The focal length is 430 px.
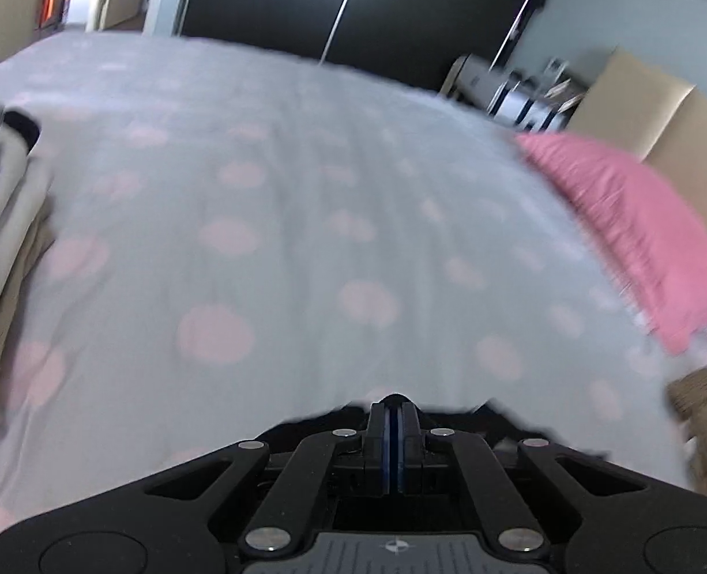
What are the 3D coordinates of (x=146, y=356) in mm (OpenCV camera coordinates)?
(-178, 56, 334)

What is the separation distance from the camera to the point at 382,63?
6.850 feet

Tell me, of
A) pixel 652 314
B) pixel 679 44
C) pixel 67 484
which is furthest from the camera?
pixel 679 44

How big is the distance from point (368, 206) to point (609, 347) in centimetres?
44.3

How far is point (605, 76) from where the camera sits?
1.349 metres

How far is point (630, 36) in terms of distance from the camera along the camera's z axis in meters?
1.322

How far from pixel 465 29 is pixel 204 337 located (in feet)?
7.506

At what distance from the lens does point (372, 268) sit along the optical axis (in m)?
0.533

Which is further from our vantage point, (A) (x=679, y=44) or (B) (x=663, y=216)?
(A) (x=679, y=44)

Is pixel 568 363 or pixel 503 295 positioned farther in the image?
pixel 503 295

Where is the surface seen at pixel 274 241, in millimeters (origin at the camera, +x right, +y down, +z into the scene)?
(-95, -55, 506)

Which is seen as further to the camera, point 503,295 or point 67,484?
point 503,295

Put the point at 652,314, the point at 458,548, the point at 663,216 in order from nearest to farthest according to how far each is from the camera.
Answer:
1. the point at 458,548
2. the point at 652,314
3. the point at 663,216

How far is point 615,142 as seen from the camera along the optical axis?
129.7 centimetres

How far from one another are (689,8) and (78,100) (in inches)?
77.86

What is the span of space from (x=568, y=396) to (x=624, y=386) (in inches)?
5.65

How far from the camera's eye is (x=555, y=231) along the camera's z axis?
2.820ft

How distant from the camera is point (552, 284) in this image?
675 millimetres

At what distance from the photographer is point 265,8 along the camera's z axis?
180.0cm

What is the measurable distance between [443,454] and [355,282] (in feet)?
1.319

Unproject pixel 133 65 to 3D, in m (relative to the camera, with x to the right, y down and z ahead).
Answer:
(-0.527, -0.522, 0.819)

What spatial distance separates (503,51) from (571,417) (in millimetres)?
2314

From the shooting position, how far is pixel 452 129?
1137mm
